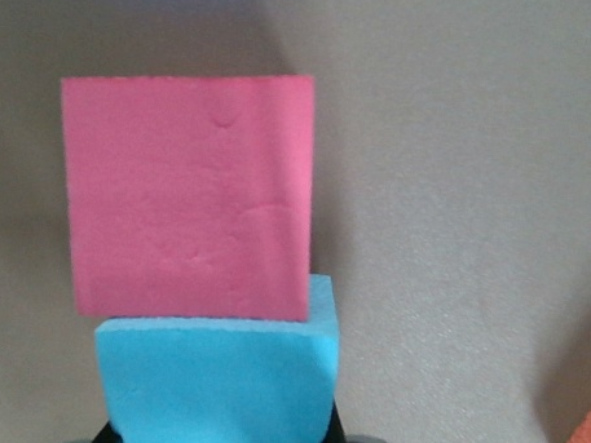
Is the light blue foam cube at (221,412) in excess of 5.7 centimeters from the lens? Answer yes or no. yes
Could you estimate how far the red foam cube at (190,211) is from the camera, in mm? Looks like 104 millimeters.
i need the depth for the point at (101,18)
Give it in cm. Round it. It's 17 centimeters away.
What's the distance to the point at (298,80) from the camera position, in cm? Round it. About 10 centimeters from the camera.
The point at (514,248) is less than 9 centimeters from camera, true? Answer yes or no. no
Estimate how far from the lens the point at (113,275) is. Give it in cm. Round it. Roughly 11 centimeters.
